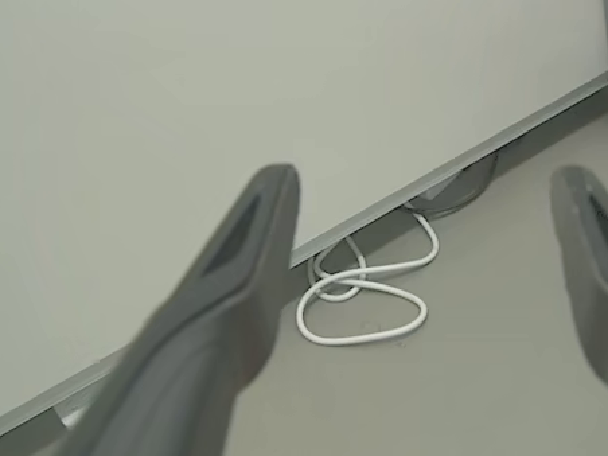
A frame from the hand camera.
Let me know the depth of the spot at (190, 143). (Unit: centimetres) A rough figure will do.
64cm

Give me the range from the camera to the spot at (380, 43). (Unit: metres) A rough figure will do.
0.64m

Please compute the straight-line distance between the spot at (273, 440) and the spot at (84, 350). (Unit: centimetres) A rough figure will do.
21cm

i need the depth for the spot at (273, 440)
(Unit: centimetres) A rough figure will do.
68cm

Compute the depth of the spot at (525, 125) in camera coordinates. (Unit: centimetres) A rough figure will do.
77cm

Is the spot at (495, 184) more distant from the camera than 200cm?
no

